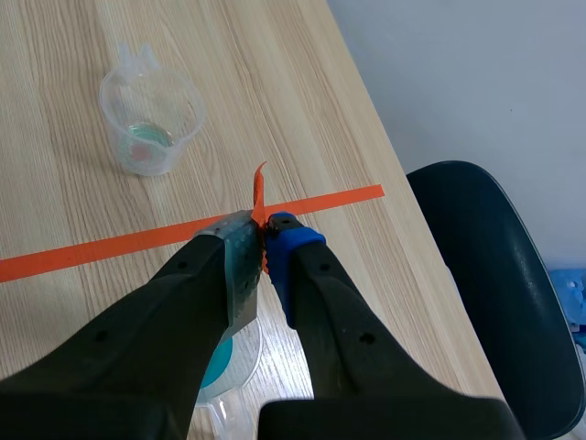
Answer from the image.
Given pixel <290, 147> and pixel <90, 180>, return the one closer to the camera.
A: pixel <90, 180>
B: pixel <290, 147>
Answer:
A: pixel <90, 180>
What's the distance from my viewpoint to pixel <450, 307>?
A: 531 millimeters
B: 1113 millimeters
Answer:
A: 531 millimeters
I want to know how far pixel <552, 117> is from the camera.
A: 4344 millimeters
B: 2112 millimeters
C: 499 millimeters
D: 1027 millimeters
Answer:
D: 1027 millimeters
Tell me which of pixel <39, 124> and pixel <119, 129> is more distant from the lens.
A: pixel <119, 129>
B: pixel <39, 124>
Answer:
B: pixel <39, 124>
